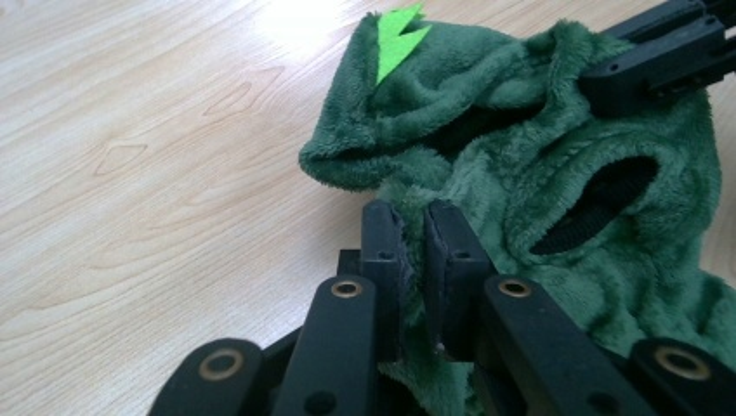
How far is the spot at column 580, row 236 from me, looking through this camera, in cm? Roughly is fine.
14 centimetres.
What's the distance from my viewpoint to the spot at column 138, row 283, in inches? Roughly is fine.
The spot at column 138, row 283 sits about 7 inches away.
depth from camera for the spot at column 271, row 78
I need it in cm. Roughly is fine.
Around 25 centimetres.
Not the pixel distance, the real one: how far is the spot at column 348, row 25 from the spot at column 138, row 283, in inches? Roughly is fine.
About 9 inches, straight-line.
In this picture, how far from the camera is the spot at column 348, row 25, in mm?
Close to 274 millimetres.
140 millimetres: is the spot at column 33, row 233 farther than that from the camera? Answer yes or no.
yes
